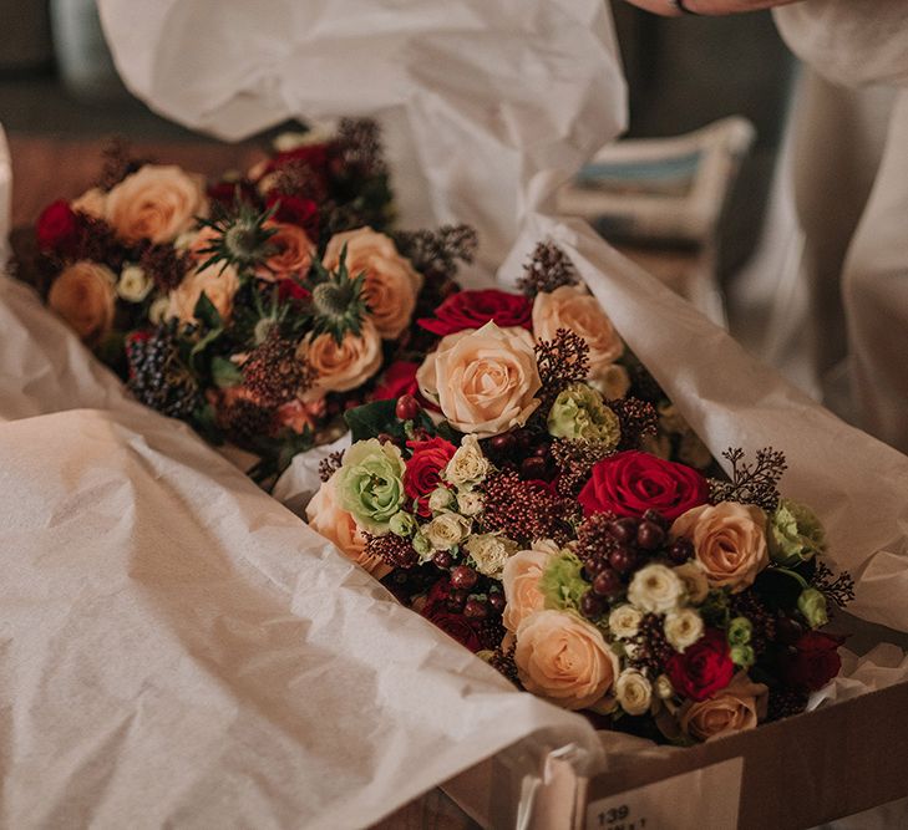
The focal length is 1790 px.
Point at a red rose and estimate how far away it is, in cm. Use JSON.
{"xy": [642, 487], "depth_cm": 85.7}
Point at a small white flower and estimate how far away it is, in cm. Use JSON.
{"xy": [491, 553], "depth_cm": 87.7}
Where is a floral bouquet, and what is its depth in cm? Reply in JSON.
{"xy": [581, 520], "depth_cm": 86.9}
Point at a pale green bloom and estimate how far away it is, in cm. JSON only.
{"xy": [371, 484], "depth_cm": 91.1}
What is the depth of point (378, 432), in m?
0.955
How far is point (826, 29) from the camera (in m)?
1.095
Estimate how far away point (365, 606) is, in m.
0.850
